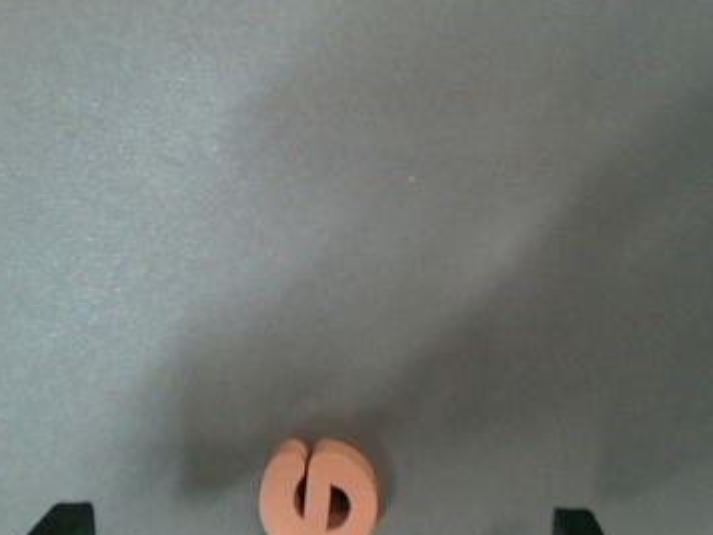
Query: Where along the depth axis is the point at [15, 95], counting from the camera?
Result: About 165 mm.
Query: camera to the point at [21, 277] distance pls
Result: It's roughly 172 mm from the lens.
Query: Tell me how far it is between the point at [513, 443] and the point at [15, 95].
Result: Best guess: 132 mm.
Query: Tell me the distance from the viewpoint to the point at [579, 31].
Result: Its depth is about 155 mm.
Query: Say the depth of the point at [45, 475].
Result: About 180 mm from the camera.
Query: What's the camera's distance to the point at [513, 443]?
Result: Around 172 mm.
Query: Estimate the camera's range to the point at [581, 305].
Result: It's roughly 165 mm from the lens.
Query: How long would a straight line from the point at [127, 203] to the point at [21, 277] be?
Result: roughly 30 mm
